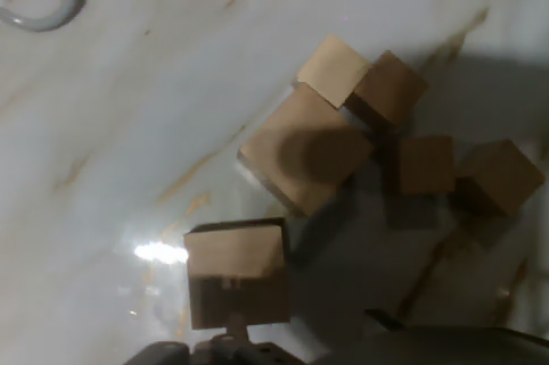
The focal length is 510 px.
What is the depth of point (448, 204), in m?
0.306
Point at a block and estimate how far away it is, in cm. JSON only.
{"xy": [336, 67], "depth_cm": 27.9}
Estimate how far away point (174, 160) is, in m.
0.309
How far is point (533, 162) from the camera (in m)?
0.306
